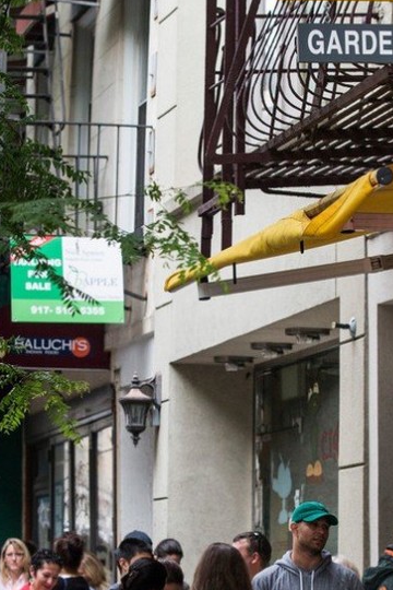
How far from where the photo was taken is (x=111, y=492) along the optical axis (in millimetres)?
19415

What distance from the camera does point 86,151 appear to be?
65.3ft

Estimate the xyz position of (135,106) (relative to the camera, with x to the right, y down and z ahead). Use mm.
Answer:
(-604, -1878, 18830)

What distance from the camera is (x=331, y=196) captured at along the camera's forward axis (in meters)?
9.67

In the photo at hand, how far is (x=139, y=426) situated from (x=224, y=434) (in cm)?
81

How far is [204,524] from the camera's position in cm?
1644

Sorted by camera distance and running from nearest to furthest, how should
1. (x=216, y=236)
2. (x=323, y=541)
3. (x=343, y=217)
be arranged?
(x=343, y=217) < (x=323, y=541) < (x=216, y=236)

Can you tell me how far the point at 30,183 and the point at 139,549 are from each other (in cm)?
466

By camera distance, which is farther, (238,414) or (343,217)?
(238,414)

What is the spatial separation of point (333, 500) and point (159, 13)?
5570 mm

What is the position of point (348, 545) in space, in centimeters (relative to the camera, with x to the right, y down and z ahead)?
(96, 158, 1174)

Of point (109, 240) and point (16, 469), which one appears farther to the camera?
point (16, 469)

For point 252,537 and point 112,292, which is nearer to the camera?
point 252,537

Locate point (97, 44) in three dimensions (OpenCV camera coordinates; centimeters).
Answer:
(-105, -267, 2014)

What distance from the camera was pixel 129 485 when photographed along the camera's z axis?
18278mm

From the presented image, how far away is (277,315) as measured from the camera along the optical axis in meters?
13.7

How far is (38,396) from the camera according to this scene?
729 cm

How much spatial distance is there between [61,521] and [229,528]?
6648 millimetres

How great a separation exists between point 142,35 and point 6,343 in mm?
11967

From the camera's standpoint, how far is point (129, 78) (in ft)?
62.3

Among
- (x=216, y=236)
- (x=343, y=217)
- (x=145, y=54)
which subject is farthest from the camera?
(x=145, y=54)

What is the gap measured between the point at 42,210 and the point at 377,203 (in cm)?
284

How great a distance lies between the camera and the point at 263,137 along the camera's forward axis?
1302 cm
